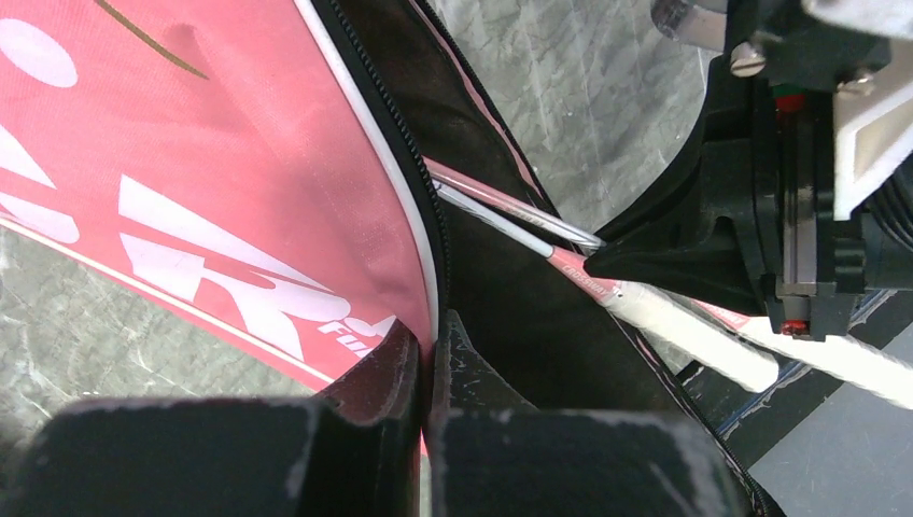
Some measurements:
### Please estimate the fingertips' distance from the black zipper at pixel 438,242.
Approx. 1.6 inches.

